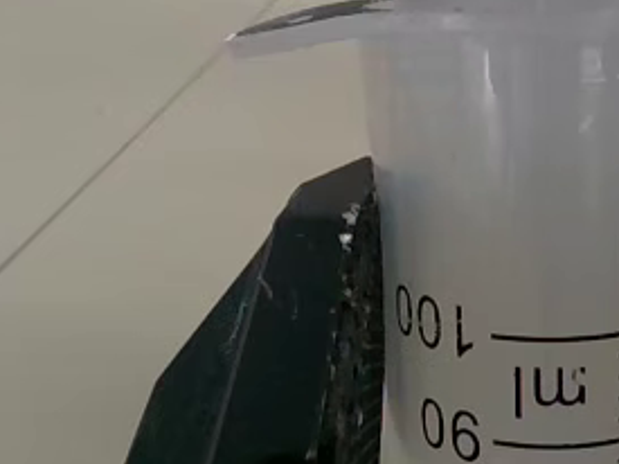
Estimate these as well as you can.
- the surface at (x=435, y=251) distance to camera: 8 cm
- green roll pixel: no green roll in view
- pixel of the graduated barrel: (x=548, y=338)
